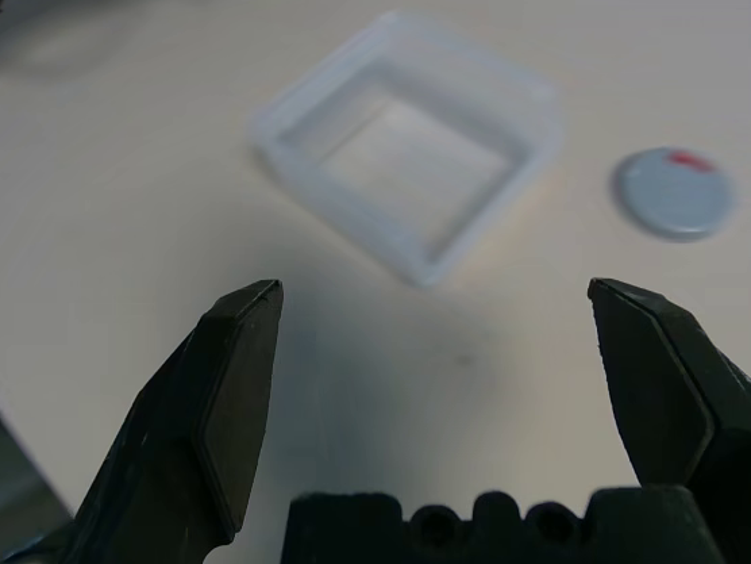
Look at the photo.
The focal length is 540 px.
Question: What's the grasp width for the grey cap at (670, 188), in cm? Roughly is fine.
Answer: 5

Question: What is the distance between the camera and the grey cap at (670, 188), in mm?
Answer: 249

